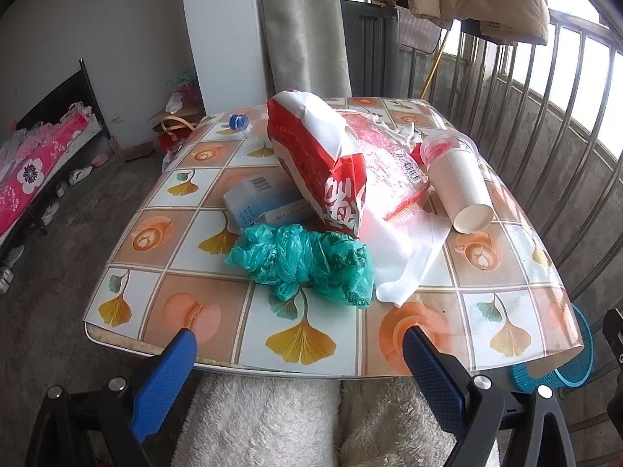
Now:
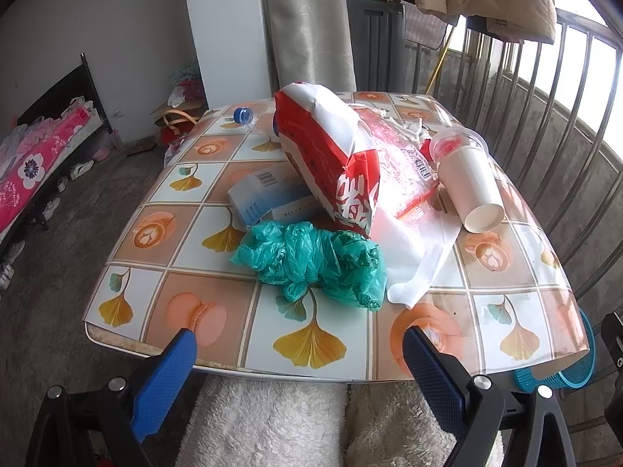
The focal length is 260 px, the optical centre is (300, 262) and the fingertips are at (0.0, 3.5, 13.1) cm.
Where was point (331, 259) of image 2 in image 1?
[320, 259]
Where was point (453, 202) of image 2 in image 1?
[443, 204]
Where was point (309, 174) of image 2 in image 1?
[300, 178]
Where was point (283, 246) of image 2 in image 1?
[274, 247]
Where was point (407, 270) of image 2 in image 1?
[395, 270]
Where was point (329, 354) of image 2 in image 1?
[319, 351]
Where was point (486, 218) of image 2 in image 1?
[476, 219]
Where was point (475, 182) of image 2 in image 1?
[464, 183]
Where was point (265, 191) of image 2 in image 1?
[258, 195]
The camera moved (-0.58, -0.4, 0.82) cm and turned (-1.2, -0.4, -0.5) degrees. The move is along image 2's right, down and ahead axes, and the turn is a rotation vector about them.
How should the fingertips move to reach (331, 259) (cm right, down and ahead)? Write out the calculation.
In image 1: (320, 259)
Lens distortion: small
Without the rotation = (320, 259) rotated by (1.2, 0.4, 0.5) degrees = (322, 254)
Shift in x = 322 - 331 = -9 px, too small to triangulate
Estimated depth ≈ 18.4 cm
Right of the camera = (x - centre x) * depth / focal length = (331 - 300) * 18.4 / 260 = 2.2 cm
Down from the camera = (y - centre y) * depth / focal length = (259 - 262) * 18.4 / 260 = -0.2 cm
Offset = (right, down, depth) - fingertips = (2.2, -0.2, 18.4) - (0.0, 3.5, 13.1) = (2.2, -3.7, 5.3) cm
Would the fingertips close on that exact spot? no
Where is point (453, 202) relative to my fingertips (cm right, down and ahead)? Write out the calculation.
In image 1: (443, 204)
Lens distortion: too large to triangulate
Estimated depth ≈ 25.4 cm
Right of the camera ≈ 17.5 cm
Down from the camera ≈ -6.8 cm
Offset = (right, down, depth) - fingertips = (17.5, -6.8, 25.4) - (0.0, 3.5, 13.1) = (17.5, -10.3, 12.3) cm
Would the fingertips close on that exact spot? no
